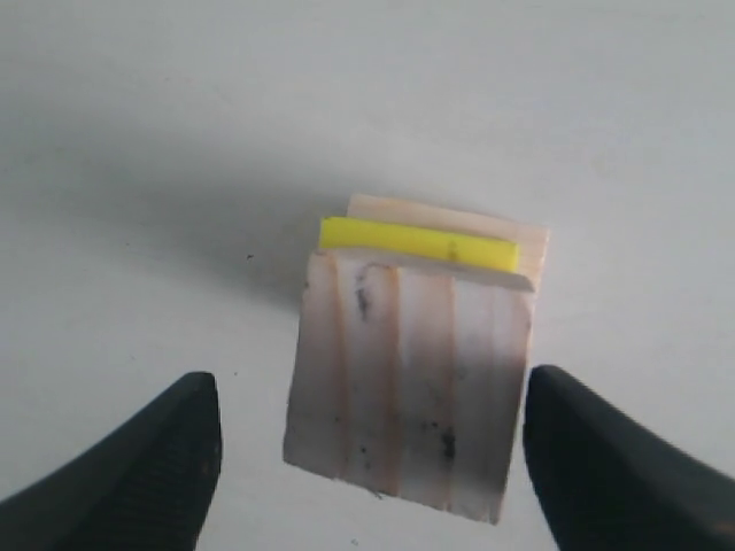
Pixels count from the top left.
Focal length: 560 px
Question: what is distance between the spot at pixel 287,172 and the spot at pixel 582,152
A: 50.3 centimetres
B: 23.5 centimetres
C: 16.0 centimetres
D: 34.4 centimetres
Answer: C

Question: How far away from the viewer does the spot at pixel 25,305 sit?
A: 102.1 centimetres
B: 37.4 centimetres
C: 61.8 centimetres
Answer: B

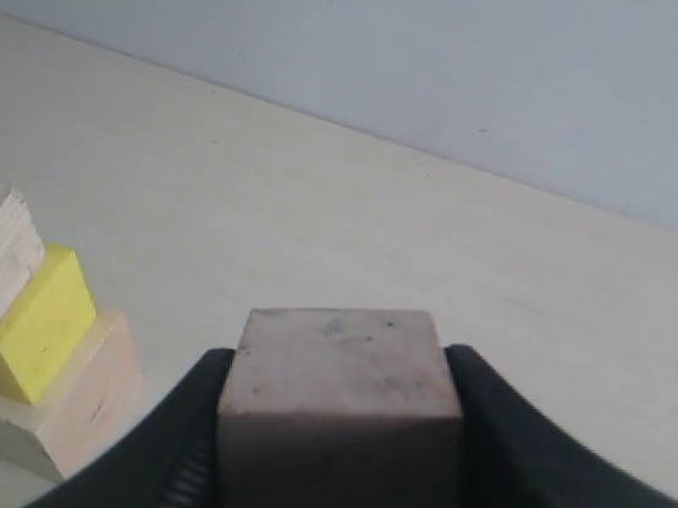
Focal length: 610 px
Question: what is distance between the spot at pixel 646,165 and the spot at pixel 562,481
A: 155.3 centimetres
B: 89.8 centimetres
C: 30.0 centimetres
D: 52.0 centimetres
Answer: D

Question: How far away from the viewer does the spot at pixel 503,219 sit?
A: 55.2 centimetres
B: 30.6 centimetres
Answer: A

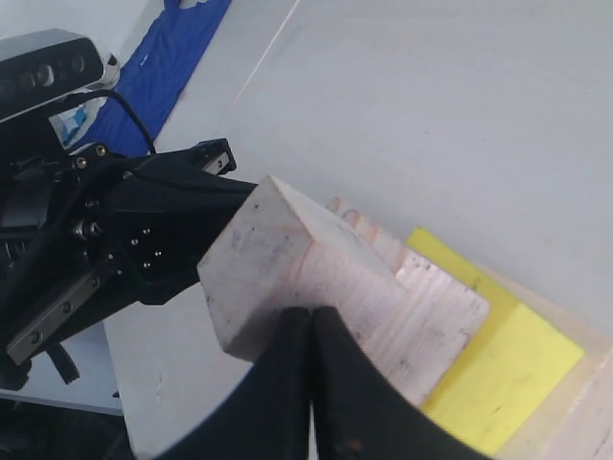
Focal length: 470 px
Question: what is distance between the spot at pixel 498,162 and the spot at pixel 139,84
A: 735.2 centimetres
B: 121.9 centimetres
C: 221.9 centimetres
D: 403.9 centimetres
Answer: B

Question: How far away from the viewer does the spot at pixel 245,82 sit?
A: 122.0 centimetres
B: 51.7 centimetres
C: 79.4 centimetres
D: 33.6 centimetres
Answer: C

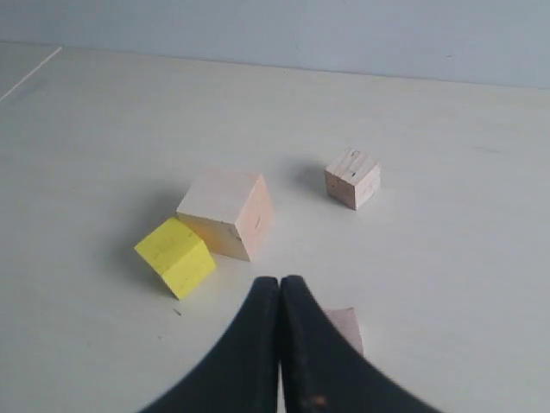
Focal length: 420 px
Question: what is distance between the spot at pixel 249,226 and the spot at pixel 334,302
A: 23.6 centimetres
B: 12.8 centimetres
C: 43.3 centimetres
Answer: B

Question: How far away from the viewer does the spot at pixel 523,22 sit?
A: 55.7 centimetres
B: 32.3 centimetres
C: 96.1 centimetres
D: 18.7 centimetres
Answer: A

